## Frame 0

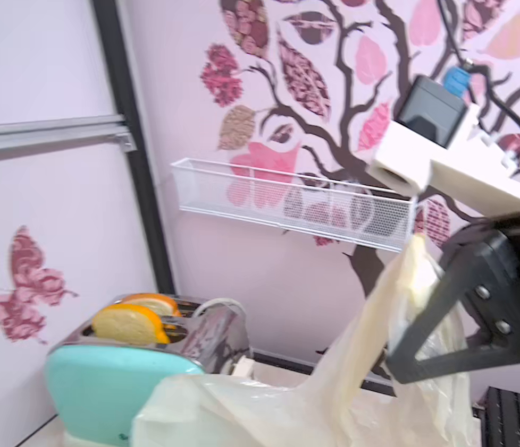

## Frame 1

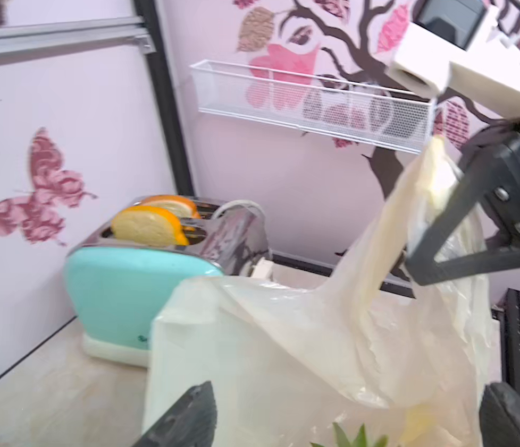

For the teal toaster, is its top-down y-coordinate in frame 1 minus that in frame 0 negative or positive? negative
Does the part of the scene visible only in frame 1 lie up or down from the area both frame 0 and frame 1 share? down
